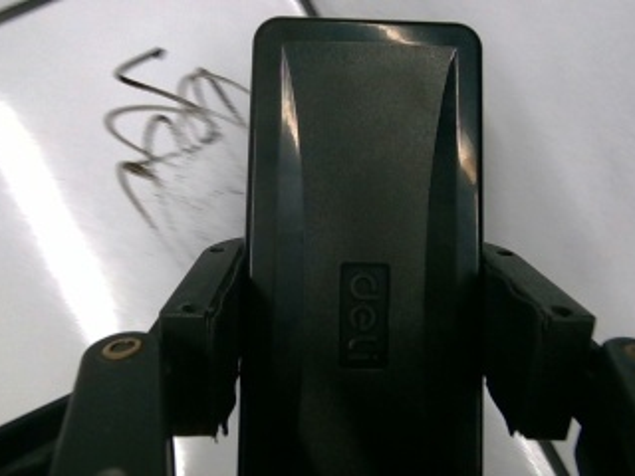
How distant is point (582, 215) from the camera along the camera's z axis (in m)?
0.131

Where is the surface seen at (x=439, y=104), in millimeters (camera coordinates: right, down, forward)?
(23, -25, 80)

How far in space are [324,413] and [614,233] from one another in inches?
4.32

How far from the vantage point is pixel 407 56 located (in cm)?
8.0

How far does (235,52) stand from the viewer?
0.120 m

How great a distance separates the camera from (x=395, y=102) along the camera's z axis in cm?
8.0

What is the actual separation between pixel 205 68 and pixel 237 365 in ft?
0.270

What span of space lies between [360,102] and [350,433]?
0.198 feet

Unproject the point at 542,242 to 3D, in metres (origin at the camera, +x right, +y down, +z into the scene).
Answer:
(0.067, 0.001, 0.129)

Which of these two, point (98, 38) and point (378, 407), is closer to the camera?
point (378, 407)

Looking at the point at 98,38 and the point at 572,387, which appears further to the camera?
the point at 98,38

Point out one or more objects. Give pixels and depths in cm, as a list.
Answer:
- scribble (179, 127): 11.6 cm

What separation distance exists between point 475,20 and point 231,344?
0.121 meters

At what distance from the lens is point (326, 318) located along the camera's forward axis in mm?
78

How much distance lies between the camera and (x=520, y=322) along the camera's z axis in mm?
69

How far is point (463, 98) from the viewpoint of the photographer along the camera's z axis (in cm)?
8.1

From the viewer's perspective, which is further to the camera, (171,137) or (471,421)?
(171,137)

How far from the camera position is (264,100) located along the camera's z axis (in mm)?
80
